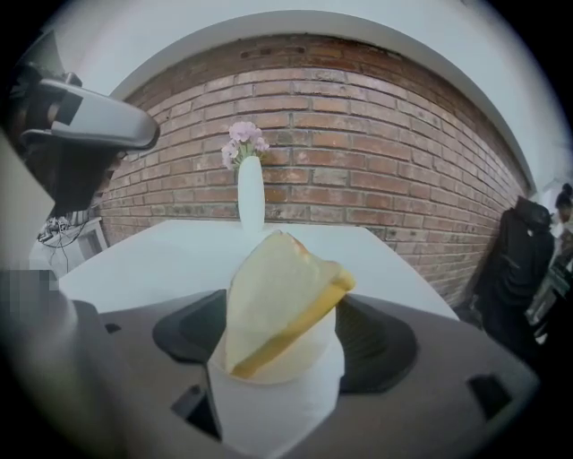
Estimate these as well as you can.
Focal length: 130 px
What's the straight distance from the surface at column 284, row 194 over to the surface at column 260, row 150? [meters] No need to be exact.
They're about 0.15 meters apart.
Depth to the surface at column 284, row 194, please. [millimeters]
Maybe 417 millimeters.
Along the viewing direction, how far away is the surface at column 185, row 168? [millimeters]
Depth: 411 millimeters.
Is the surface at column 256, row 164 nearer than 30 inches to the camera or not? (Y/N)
Y
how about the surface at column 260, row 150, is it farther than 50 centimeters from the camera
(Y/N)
N
